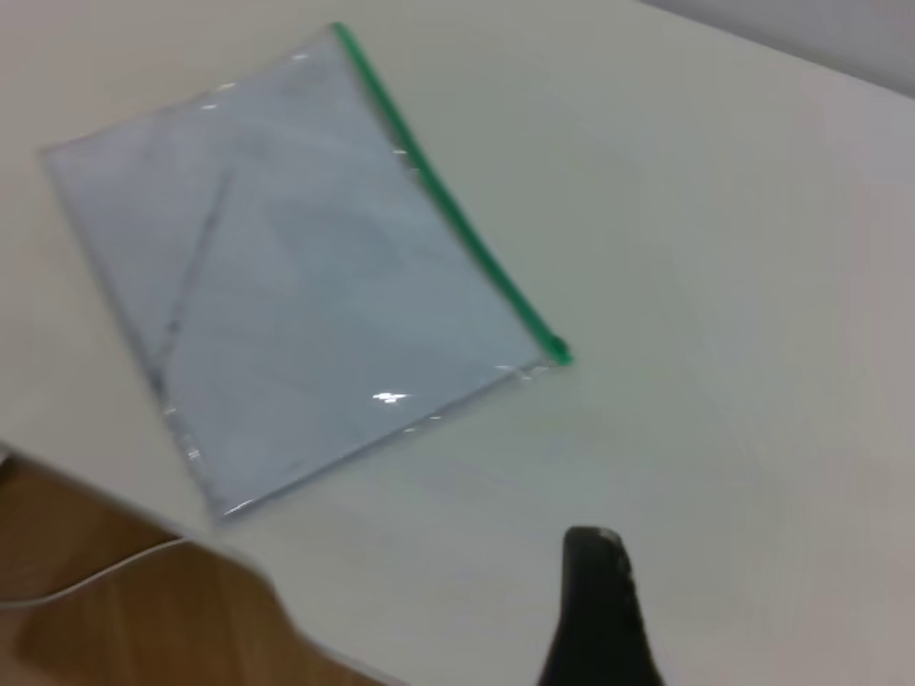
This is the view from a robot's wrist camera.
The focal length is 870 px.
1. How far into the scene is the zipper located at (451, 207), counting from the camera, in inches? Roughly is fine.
Looks like 24 in.
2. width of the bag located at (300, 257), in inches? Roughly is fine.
9 in or so.
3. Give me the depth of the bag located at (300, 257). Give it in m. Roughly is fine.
It's roughly 0.57 m from the lens.
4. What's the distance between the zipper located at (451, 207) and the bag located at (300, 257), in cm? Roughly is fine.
approx 11 cm
